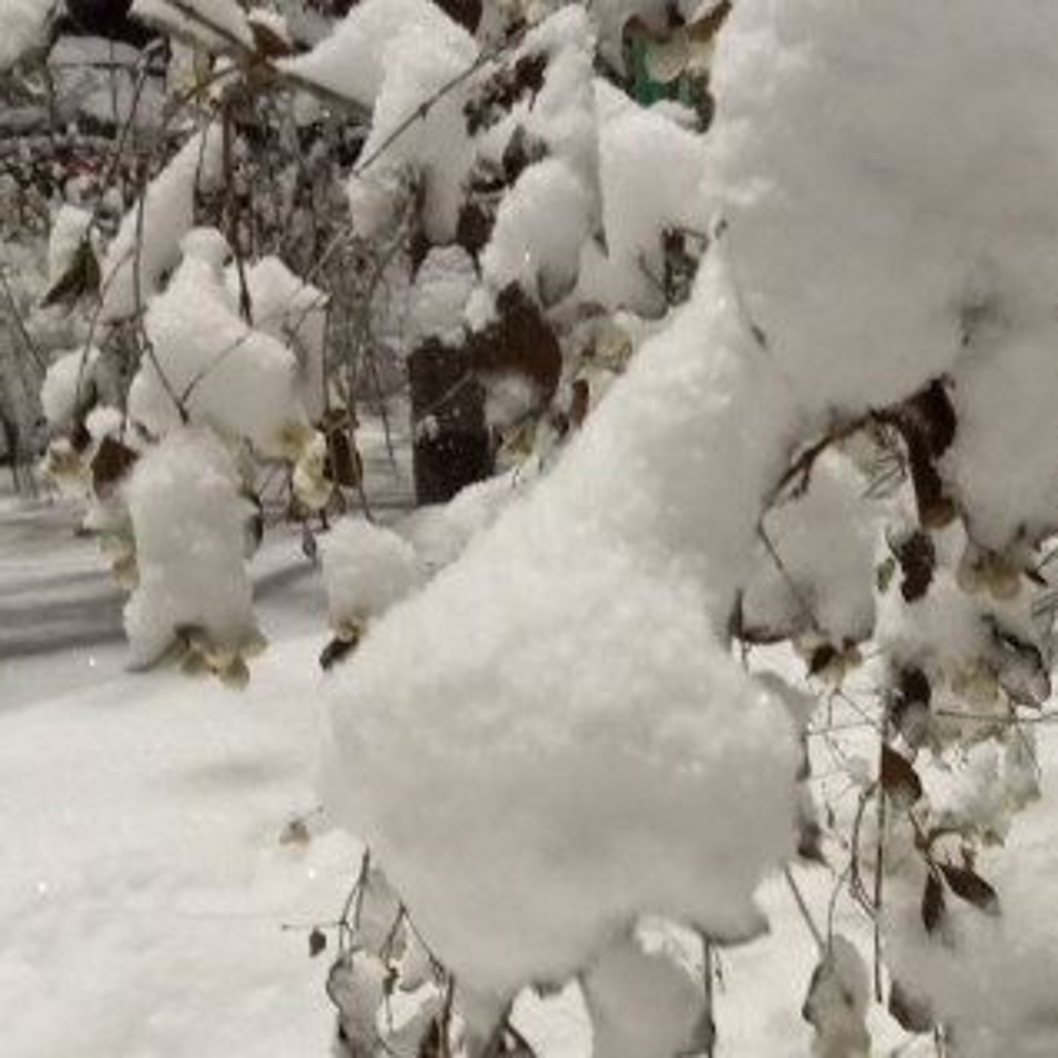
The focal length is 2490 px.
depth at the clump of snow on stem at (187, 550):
1.40 m
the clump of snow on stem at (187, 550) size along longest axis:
0.12 m
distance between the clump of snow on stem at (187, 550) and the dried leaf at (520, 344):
0.26 m
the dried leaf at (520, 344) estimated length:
0.06 m
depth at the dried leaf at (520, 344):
1.28 m
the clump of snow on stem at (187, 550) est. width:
0.06 m
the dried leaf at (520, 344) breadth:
0.04 m
